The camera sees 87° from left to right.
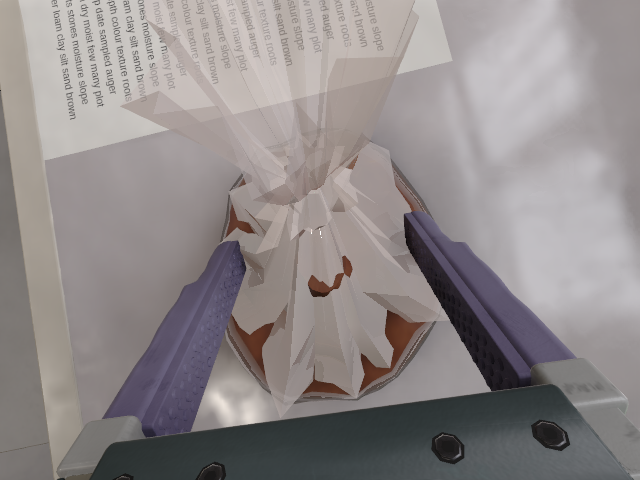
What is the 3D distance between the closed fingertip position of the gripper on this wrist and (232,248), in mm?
44

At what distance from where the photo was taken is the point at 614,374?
202 mm

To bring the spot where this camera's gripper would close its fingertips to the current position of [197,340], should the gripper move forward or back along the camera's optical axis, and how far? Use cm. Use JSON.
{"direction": "back", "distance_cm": 6.3}

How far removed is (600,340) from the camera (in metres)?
0.20

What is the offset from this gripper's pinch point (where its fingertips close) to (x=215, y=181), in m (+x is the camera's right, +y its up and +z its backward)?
(-0.071, 0.040, -0.058)

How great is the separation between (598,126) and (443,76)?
10.2 cm

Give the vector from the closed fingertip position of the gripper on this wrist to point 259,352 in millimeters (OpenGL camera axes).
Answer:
(-32, -56, -1)

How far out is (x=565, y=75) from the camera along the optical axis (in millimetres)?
218

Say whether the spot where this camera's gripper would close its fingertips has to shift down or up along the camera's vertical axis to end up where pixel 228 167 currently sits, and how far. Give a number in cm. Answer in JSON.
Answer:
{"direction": "up", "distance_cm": 5.0}

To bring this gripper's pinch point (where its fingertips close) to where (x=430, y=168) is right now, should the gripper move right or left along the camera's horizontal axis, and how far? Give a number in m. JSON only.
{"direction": "right", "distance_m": 0.070}

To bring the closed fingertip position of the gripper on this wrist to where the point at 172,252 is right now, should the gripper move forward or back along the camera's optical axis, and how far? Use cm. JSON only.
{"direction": "forward", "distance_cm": 5.6}

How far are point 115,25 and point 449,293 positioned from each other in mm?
284

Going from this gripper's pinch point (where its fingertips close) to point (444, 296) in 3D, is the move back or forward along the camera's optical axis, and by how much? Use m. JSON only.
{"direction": "back", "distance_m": 0.052}

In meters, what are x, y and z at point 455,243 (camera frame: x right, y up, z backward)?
(0.051, -0.001, -0.126)

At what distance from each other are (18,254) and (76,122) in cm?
123.2

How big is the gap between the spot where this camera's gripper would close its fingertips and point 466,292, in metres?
0.08

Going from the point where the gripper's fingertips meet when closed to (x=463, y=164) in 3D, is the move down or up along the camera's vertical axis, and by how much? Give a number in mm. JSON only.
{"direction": "up", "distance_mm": 50}

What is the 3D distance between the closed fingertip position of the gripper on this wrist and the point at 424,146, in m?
0.10

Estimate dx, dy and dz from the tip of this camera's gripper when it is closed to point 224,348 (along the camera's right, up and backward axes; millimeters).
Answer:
(-63, -69, -49)

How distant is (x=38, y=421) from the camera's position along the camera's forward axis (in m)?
1.08
